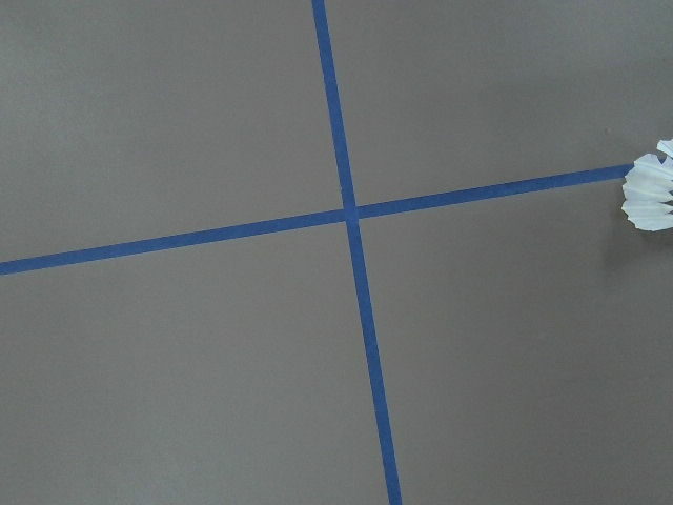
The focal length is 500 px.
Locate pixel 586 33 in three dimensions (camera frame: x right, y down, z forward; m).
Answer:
(0.200, -0.183, 0.395)

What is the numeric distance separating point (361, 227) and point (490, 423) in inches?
7.32

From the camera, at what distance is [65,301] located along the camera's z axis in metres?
0.408

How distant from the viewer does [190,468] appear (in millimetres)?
400

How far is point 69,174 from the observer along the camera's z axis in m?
0.411

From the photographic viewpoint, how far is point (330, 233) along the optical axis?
15.77 inches

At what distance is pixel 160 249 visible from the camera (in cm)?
40.6

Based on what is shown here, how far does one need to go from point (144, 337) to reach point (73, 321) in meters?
0.061

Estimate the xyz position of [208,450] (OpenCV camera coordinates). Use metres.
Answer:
(-0.103, 0.152, 0.400)

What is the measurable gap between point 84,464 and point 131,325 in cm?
12.0

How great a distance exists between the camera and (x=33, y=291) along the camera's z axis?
40.9 cm

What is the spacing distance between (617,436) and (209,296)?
13.45 inches

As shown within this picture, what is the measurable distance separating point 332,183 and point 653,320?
27.5 cm

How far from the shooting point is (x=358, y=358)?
0.397 metres

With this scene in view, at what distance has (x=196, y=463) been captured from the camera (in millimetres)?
400

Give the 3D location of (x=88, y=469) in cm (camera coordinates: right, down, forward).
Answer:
(-20.2, 16.9, 40.3)

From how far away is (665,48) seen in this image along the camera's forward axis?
0.392 metres

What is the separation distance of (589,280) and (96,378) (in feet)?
1.328
